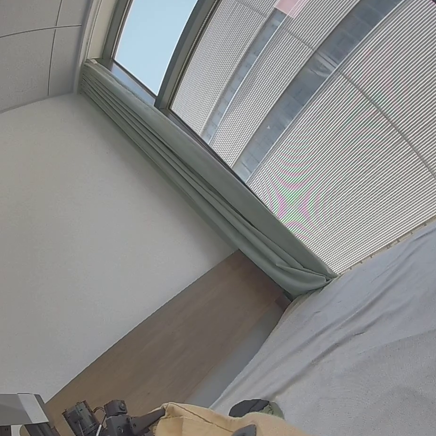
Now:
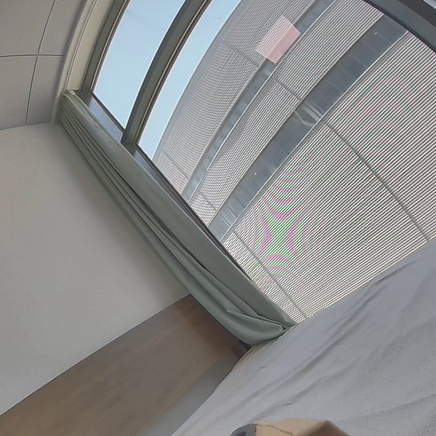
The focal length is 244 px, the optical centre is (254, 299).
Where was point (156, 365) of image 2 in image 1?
[215, 316]
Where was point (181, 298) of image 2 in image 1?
[231, 253]
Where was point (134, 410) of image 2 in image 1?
[201, 356]
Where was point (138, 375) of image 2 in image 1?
[201, 326]
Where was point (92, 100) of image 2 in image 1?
[115, 67]
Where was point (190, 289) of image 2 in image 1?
[238, 245]
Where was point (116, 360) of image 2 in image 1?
[179, 313]
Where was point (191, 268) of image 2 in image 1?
[240, 226]
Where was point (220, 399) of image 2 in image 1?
[280, 340]
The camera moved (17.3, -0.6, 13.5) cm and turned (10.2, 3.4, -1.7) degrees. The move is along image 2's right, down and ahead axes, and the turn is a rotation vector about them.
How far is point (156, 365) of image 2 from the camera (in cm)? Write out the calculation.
Same point in image 1: (215, 316)
Lens distortion: too large to triangulate
Depth by eye ≈ 106.2 cm
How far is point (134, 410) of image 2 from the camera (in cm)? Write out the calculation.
Same point in image 1: (201, 356)
Lens distortion: too large to triangulate
Depth by eye ≈ 90.4 cm
